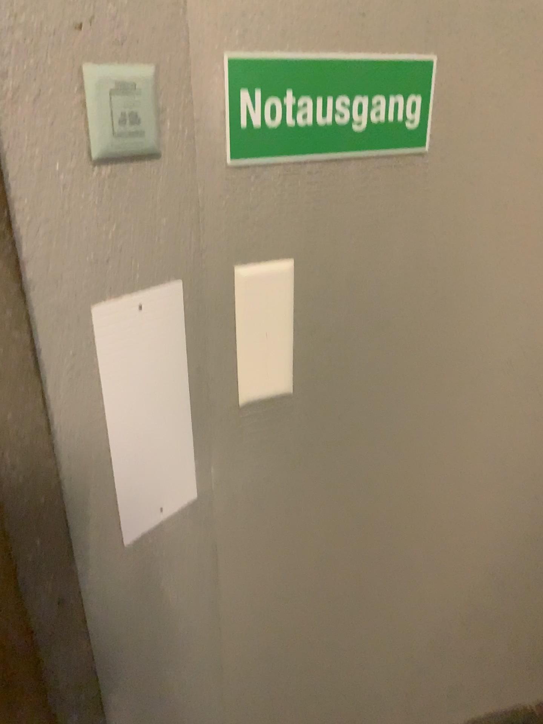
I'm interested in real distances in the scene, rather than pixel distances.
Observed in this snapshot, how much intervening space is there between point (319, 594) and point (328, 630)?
10 centimetres

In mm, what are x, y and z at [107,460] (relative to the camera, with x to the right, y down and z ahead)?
(-198, 130, 732)

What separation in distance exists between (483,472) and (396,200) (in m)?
0.60

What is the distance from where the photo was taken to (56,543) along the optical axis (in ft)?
2.18

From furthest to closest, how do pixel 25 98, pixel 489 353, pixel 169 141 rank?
pixel 489 353 > pixel 169 141 > pixel 25 98

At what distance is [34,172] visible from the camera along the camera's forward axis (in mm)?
557

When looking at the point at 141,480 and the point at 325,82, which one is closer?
the point at 325,82

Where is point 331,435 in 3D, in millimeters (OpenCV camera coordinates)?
(98, 132, 973)

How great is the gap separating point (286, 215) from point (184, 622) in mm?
655

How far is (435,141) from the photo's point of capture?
86cm

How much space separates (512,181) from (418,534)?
2.23 ft

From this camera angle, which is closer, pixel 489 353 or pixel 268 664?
pixel 489 353

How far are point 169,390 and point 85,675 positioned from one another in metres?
0.38

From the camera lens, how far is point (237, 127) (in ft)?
2.34

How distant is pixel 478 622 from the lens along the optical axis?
1.40 metres

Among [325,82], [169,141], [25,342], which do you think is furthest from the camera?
[325,82]

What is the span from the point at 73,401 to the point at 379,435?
55cm

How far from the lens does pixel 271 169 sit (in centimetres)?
76

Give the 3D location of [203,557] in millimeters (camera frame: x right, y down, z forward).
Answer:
(-106, 322, 956)

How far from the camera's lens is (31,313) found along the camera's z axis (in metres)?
0.59

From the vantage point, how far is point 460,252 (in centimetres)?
94

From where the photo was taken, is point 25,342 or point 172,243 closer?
point 25,342

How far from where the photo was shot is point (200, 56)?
2.17 ft
